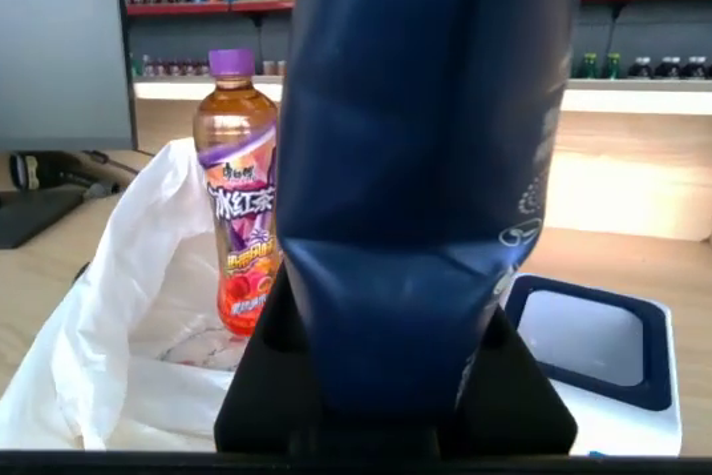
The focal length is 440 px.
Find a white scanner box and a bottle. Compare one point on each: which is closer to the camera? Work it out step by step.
White scanner box: pixel (595, 333), depth: about 26.6 cm
Bottle: pixel (238, 113), depth: about 29.9 cm
Depths: 26.6 < 29.9
Closer: white scanner box
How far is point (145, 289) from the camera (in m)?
0.360
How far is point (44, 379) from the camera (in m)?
0.252
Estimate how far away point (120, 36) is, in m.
0.516
